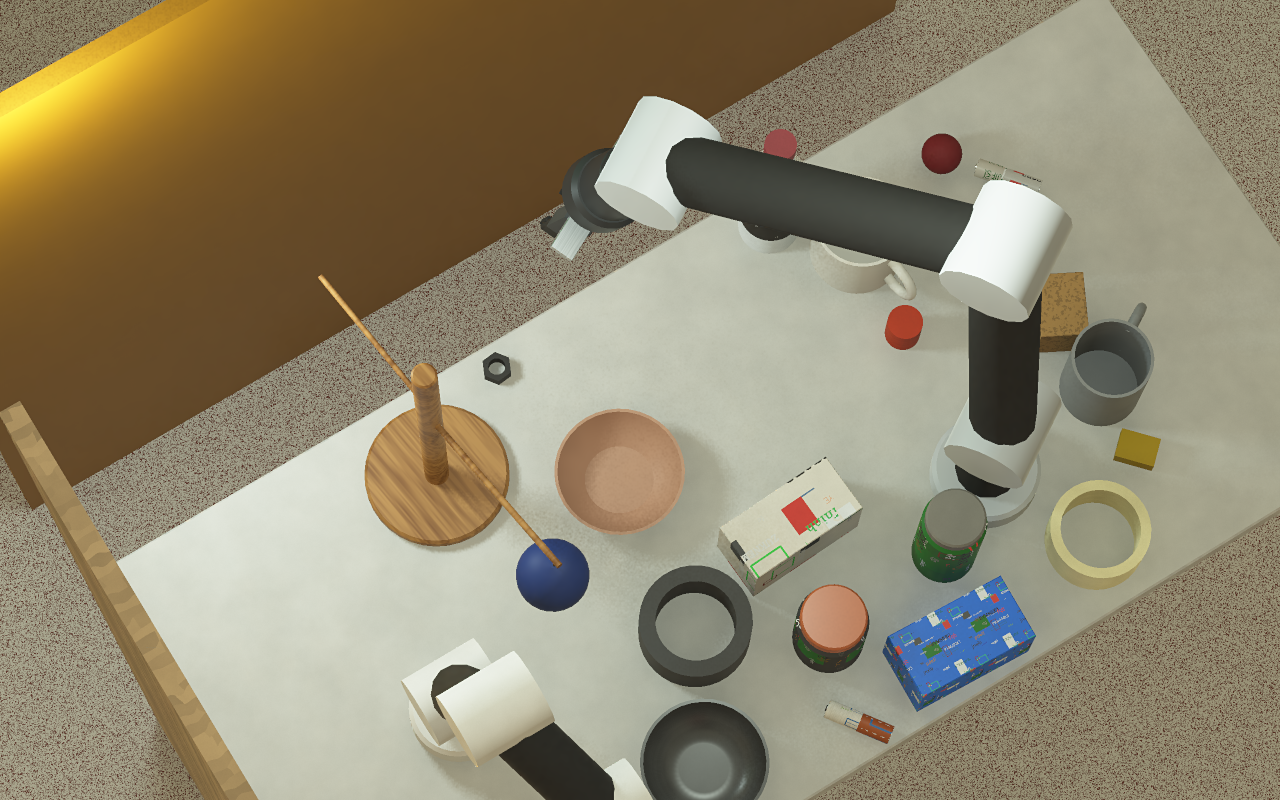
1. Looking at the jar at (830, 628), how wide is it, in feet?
Around 0.2 feet, I'd say.
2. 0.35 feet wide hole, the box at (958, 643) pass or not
Yes
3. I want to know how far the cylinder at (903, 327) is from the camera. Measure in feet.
12.3 feet.
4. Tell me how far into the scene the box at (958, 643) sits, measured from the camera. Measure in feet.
Approximately 12.0 feet.
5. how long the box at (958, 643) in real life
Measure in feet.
Probably 0.4 feet.
